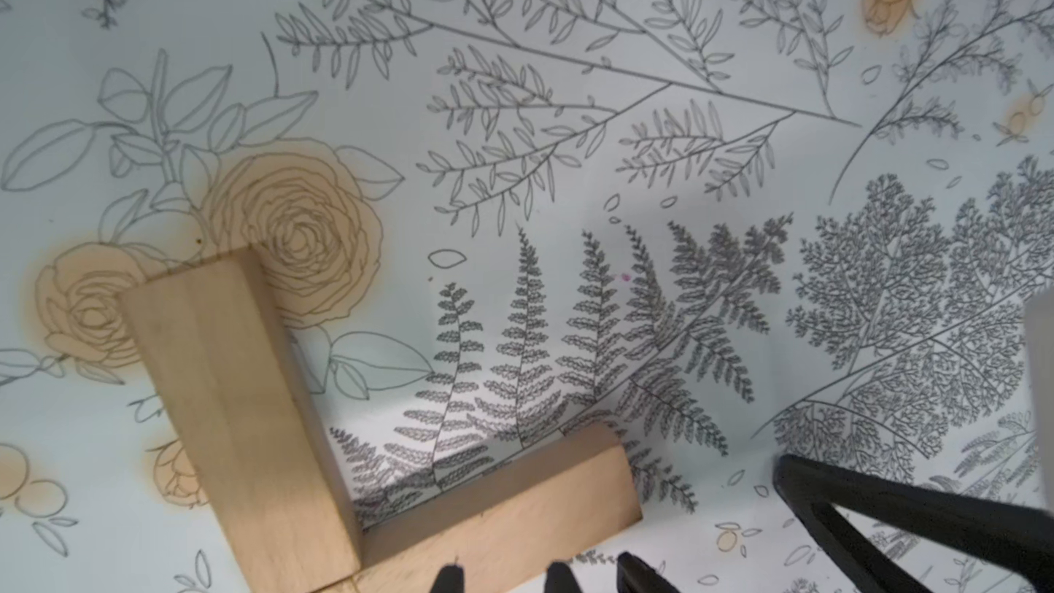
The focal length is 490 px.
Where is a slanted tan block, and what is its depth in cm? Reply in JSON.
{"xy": [205, 319], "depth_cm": 9.9}
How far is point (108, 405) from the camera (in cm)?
11.1
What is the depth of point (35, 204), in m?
0.101
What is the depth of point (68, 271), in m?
0.104
